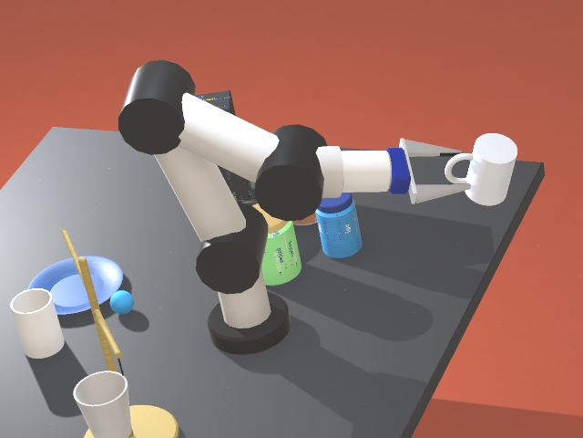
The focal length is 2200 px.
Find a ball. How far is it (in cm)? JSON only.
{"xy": [121, 302], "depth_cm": 365.7}
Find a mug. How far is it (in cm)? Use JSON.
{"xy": [487, 169], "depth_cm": 331.9}
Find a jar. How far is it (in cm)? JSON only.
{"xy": [339, 226], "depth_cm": 366.5}
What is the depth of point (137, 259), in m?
3.811
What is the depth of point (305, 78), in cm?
551.4
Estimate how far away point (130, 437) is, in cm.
338.5
